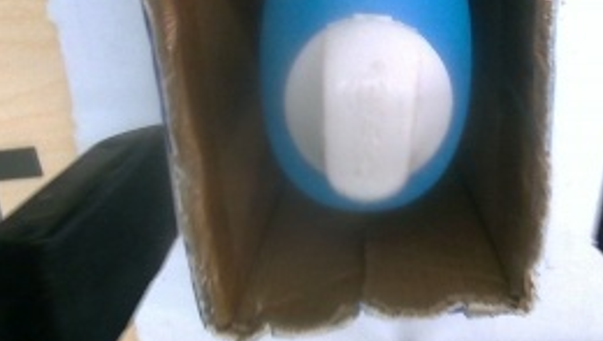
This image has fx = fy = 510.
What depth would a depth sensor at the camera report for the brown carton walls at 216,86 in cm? 16.2 cm
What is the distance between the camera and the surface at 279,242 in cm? 19.9 cm
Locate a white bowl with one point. not in the image
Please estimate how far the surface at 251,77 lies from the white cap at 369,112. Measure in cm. 12.4 cm
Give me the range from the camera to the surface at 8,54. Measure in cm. 32.9 cm
